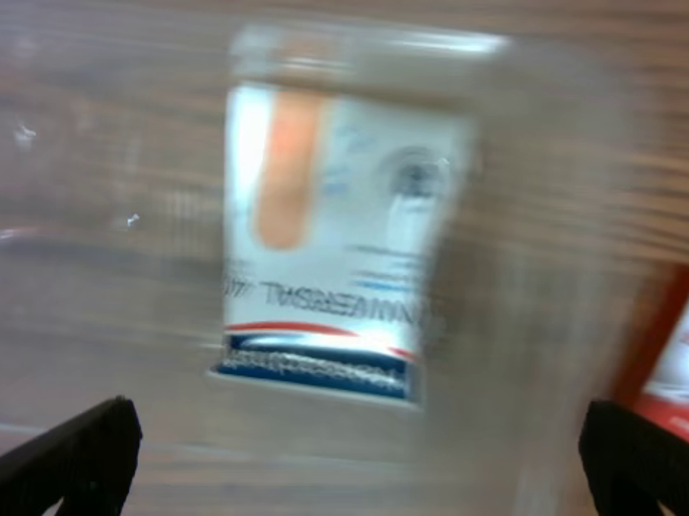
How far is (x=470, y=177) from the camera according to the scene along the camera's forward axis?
0.20 m

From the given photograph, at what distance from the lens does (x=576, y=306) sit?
0.684 ft

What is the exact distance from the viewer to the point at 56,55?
197 millimetres

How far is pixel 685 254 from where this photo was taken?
0.659 ft

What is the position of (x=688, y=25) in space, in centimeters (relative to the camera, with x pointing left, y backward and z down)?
(-13.8, -18.2, -9.4)

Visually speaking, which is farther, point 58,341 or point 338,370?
point 58,341

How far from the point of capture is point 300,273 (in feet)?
0.54

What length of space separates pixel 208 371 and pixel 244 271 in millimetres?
81

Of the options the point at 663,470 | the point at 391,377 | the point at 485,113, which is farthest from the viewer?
the point at 485,113

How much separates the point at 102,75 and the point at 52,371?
5.60 inches

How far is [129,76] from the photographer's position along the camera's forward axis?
0.20 metres

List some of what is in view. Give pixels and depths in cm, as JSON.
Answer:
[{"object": "bandage box", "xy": [329, 244], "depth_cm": 16.3}]

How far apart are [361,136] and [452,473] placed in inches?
6.74

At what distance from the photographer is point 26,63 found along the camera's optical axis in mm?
199

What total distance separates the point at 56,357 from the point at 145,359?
1.73 inches

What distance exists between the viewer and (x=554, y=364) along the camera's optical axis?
0.705 ft

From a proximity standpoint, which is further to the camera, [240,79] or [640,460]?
[240,79]

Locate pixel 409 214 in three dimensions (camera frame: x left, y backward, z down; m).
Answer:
(-0.023, -0.160, -0.015)
